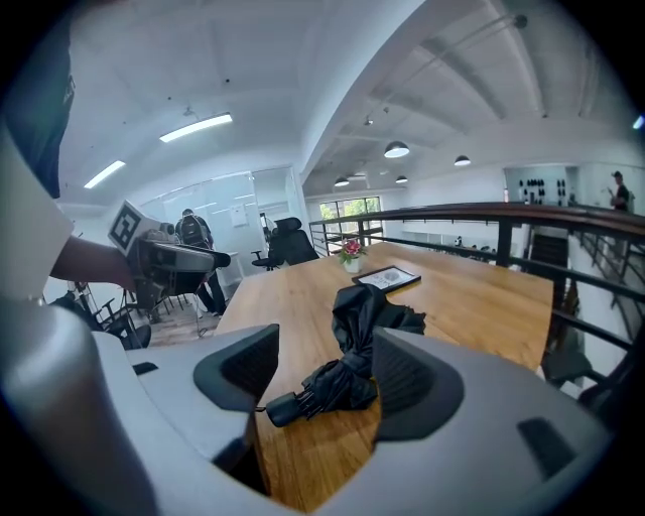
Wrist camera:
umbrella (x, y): x=353, y=353
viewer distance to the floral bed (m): Not found
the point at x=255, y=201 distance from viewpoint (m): 2.99
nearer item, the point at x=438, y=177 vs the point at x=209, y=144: point at x=209, y=144
